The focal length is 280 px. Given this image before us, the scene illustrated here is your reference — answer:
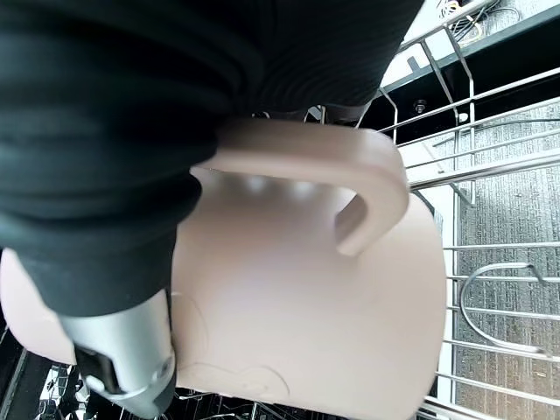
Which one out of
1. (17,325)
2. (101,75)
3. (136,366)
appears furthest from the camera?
(17,325)

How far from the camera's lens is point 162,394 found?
0.089m

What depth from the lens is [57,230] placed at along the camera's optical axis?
0.166 ft

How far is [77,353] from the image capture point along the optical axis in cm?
7.3

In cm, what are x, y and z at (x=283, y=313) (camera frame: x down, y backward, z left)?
(3.0, -9.3, -0.6)

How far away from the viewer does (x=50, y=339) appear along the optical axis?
0.109 meters

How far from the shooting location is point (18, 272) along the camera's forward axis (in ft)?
0.334

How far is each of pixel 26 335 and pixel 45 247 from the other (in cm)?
9.1

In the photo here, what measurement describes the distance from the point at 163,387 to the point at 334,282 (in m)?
0.065

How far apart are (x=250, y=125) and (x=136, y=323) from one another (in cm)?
5.6

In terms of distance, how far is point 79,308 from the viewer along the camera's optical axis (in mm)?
63

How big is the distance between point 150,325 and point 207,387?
0.149 feet

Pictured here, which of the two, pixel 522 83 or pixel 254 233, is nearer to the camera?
pixel 254 233

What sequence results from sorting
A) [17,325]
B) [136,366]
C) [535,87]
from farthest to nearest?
[535,87] > [17,325] > [136,366]

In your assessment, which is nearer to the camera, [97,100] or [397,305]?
[97,100]

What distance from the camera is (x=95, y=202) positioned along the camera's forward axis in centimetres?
4.9

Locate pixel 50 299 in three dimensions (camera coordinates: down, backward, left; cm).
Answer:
(1.7, -6.2, 4.8)

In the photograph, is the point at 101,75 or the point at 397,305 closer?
the point at 101,75

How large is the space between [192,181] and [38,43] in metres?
0.032

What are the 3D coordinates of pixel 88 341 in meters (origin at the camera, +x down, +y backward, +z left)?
(0.029, -0.069, 0.044)

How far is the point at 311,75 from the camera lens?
68 mm

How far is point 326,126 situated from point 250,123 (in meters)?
0.017

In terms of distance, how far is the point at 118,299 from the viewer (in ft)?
0.211
